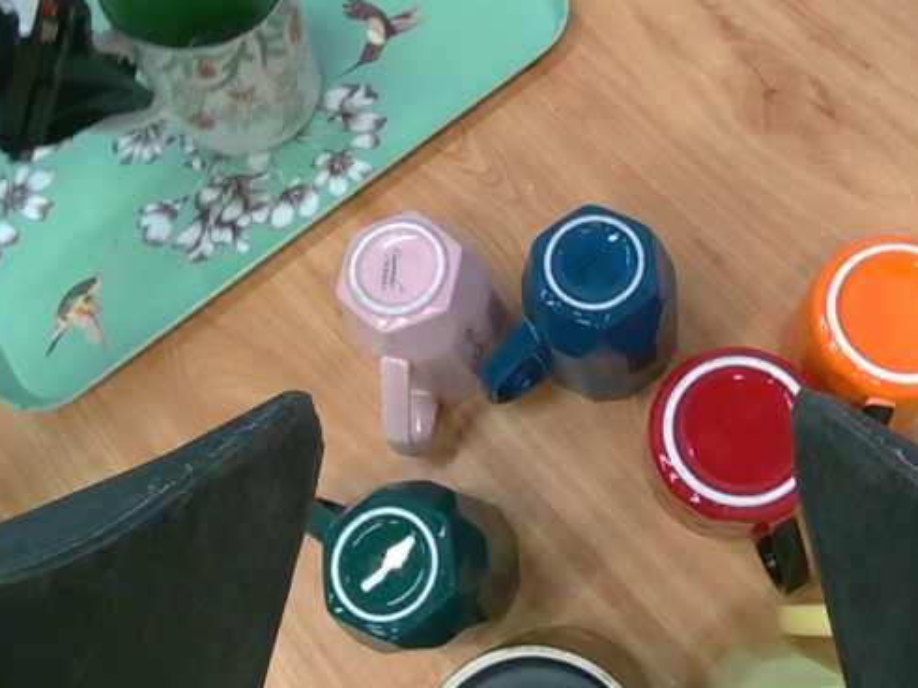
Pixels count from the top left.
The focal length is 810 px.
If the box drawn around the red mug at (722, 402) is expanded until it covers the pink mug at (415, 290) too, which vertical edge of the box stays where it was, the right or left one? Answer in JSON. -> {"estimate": "right"}
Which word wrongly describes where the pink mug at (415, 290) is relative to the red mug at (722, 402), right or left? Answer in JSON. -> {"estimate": "right"}
